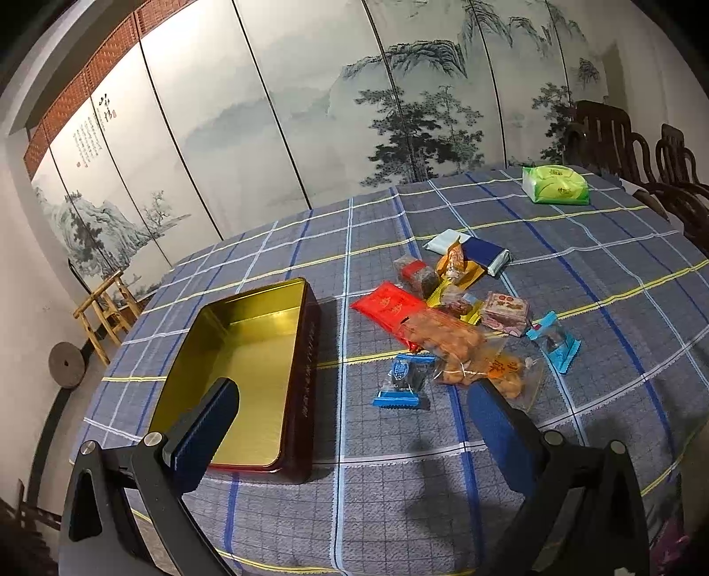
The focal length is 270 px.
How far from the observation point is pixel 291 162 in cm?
105.1

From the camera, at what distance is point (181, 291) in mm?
566

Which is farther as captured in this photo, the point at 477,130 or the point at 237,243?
the point at 477,130

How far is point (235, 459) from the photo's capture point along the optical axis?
222 millimetres

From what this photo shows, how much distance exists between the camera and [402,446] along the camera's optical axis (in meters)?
0.20

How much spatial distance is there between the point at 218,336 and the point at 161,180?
122.9 cm

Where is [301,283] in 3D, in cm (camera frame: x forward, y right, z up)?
(34.3, -6.6, 2.3)

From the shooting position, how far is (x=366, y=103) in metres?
0.88

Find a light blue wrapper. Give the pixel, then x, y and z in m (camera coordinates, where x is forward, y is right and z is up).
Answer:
(554, 341), at (0.196, 0.182, -0.036)

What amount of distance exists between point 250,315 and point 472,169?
1.18 meters

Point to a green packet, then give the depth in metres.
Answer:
[556,186], 0.382 metres

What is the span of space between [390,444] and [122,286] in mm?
1484

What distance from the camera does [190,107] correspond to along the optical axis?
32.21 inches

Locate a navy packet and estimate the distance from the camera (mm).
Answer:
(483, 253), 331 mm

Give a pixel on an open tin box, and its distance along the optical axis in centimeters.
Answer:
(248, 368), 31.5 centimeters

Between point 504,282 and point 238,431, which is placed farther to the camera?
point 504,282

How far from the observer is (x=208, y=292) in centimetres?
50.6

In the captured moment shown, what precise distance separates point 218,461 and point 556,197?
2.195 ft

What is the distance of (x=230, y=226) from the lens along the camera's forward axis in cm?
123.4

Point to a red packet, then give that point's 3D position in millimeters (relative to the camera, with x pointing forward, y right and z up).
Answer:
(390, 306), at (310, 43, -6)

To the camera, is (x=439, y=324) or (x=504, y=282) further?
(x=504, y=282)

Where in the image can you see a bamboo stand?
[106,310]

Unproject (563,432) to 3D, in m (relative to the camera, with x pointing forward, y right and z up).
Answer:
(0.154, 0.173, -0.107)
